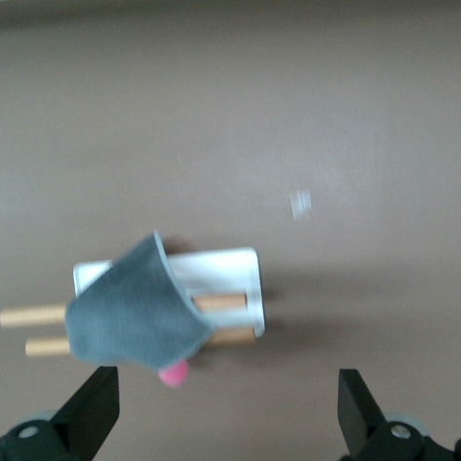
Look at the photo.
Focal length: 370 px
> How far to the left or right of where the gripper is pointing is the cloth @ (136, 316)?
For the cloth @ (136, 316): 96 millimeters left.
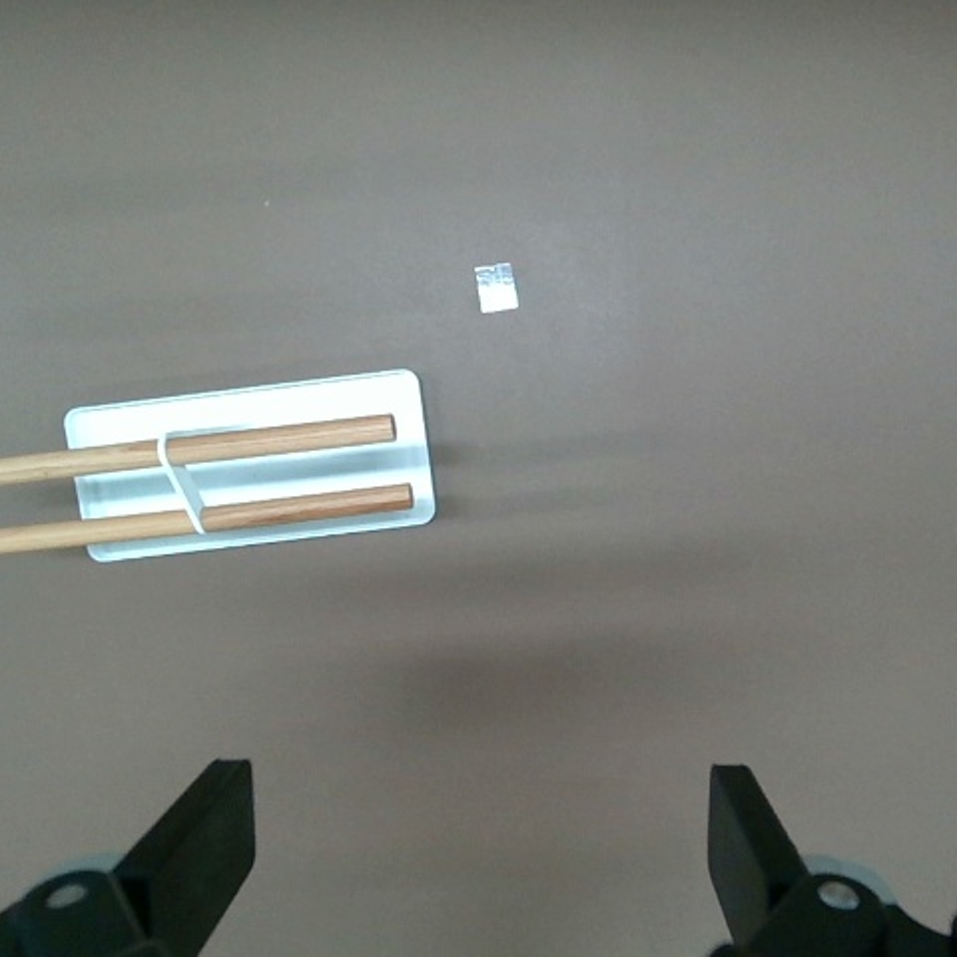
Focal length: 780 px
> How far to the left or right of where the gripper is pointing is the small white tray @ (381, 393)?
For the small white tray @ (381, 393): 93 millimeters left.
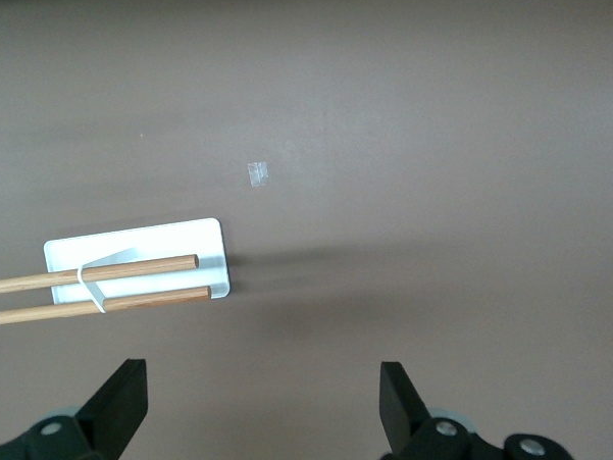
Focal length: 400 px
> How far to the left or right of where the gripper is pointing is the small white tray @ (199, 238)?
For the small white tray @ (199, 238): 110 millimeters left.
